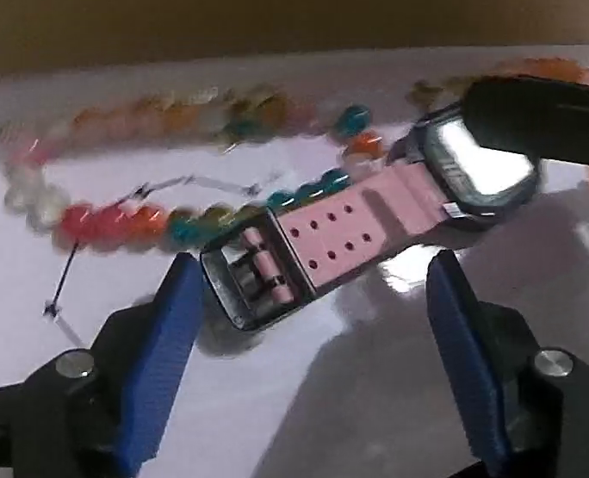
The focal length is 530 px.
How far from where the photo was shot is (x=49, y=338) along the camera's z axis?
13.5 cm

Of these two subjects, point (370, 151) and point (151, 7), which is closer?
point (151, 7)

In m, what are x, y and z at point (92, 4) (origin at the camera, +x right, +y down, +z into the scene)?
(-0.062, -0.067, 0.138)

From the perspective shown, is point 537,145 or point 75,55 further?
point 75,55

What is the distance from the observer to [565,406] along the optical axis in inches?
2.82

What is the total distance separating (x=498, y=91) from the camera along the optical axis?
0.426 ft

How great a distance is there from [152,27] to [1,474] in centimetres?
14.0

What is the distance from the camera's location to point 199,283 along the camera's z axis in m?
0.128

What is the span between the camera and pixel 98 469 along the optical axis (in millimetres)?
70

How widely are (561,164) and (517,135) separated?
99 millimetres

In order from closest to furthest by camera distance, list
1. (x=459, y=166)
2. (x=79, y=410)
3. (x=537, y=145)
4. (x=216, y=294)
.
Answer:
(x=79, y=410)
(x=537, y=145)
(x=216, y=294)
(x=459, y=166)

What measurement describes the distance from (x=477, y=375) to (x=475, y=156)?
11.0 centimetres

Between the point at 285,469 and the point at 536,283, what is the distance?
0.370ft

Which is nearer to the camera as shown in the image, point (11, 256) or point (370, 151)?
point (11, 256)

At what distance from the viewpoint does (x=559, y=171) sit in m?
0.208

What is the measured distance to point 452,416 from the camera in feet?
0.516

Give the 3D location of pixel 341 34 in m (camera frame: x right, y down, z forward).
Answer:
(0.017, -0.076, 0.186)

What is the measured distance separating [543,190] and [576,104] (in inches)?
4.01

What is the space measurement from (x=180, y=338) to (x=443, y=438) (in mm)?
92

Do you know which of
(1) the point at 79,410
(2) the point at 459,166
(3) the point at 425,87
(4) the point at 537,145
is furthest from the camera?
(3) the point at 425,87

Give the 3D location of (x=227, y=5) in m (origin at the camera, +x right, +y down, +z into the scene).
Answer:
(-0.022, -0.073, 0.156)

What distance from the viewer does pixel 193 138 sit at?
0.555 feet

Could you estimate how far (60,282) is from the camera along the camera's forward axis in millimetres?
141
